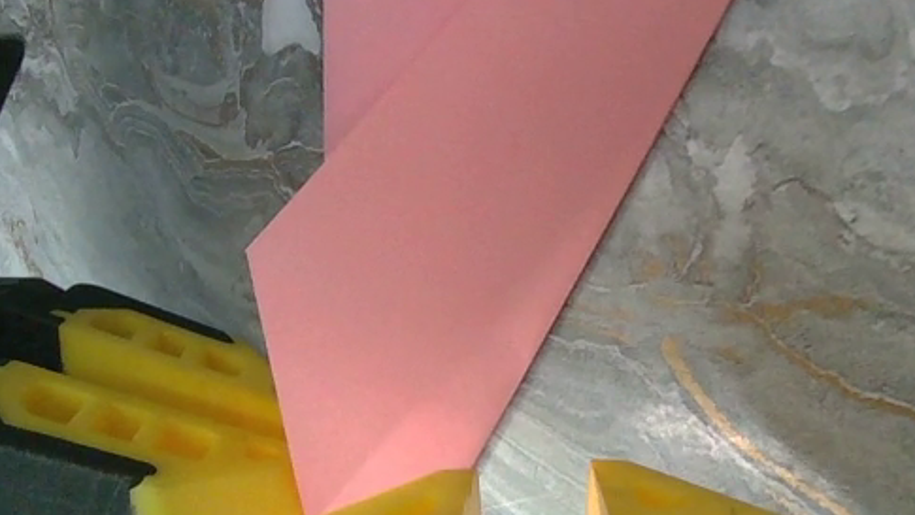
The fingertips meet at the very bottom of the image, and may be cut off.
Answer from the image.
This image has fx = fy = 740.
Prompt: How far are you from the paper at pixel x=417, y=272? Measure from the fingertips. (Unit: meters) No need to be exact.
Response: 0.05

